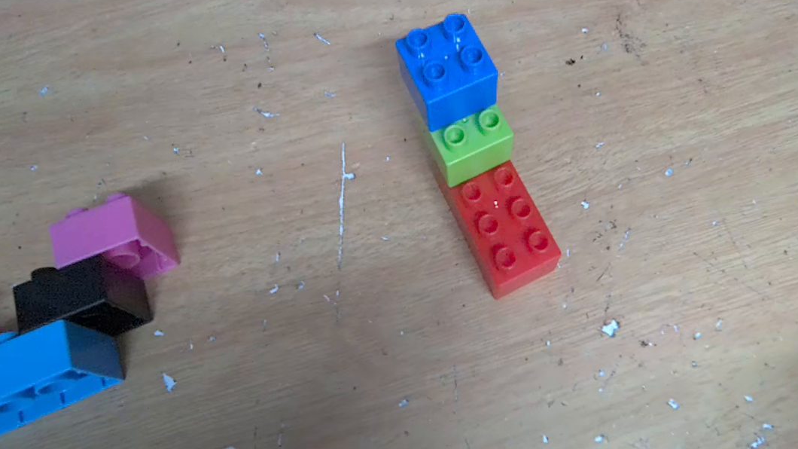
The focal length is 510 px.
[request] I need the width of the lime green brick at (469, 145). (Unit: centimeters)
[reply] 2.3
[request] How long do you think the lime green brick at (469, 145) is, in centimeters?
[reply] 3.3
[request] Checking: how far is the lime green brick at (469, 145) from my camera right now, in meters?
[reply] 0.208
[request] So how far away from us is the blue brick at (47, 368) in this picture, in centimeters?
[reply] 18.1
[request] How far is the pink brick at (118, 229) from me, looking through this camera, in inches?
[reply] 7.8
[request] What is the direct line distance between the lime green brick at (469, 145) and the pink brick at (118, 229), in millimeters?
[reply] 142
